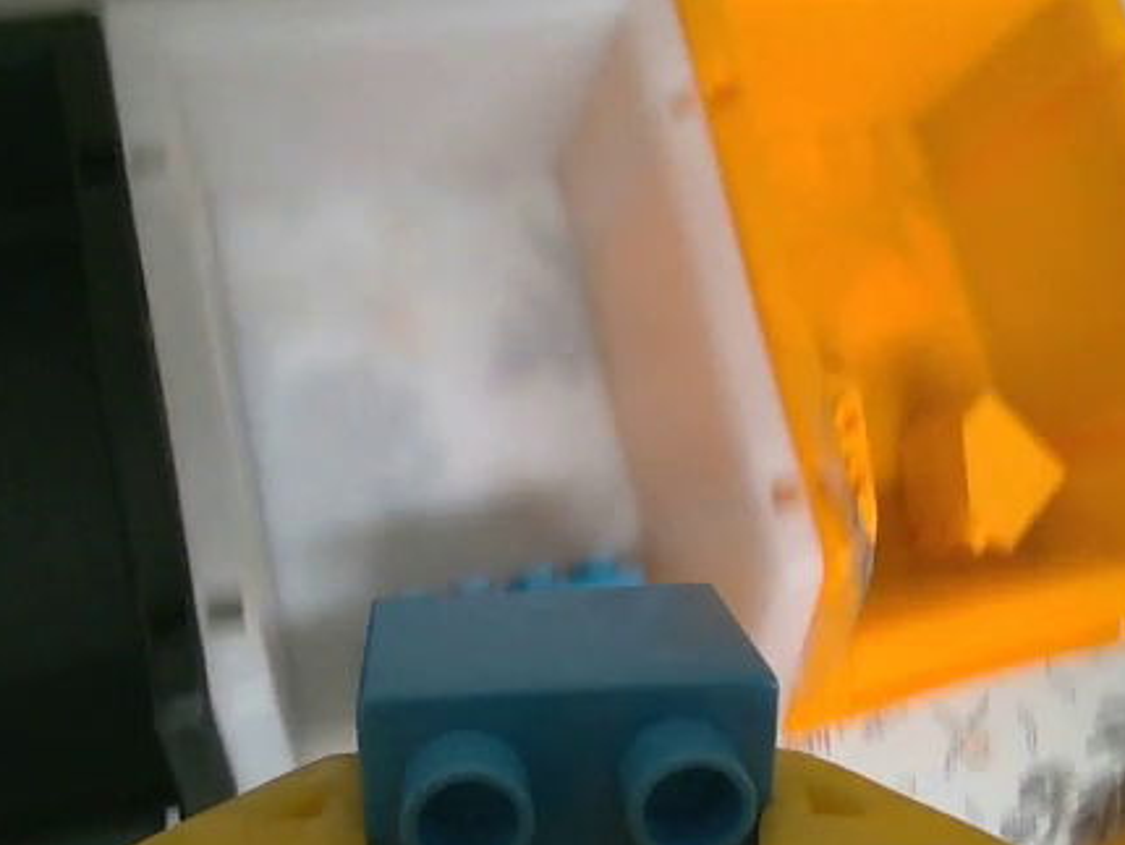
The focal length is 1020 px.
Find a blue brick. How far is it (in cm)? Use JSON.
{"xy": [569, 744], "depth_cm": 7.6}
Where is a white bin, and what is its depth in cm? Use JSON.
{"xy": [459, 333], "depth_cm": 28.1}
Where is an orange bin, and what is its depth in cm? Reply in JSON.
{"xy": [1011, 346], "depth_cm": 30.2}
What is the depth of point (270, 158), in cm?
25.8
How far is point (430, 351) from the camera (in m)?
0.28
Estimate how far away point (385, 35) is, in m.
0.22
